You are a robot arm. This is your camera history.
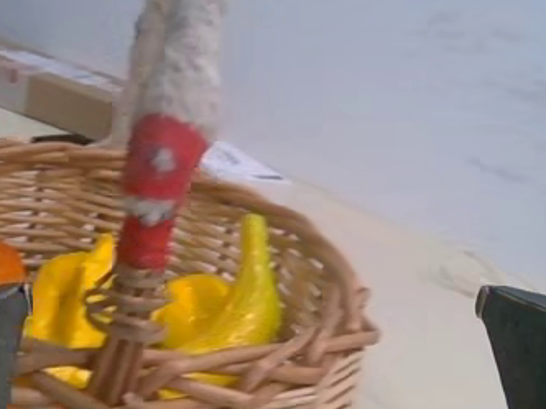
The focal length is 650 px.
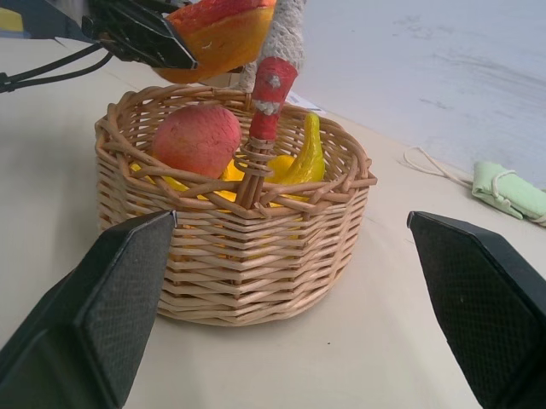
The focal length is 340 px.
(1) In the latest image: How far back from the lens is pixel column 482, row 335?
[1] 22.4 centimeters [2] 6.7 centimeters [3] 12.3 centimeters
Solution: [2] 6.7 centimeters
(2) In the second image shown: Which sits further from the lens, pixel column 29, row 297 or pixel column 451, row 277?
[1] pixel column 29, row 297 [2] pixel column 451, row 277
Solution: [1] pixel column 29, row 297
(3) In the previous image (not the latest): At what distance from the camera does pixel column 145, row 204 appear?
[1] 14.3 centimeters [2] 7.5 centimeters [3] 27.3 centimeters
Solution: [1] 14.3 centimeters
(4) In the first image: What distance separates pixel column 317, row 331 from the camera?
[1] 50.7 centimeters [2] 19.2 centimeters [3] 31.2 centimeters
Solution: [2] 19.2 centimeters
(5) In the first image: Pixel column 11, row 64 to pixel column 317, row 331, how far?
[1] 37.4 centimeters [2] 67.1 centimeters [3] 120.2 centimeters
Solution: [2] 67.1 centimeters
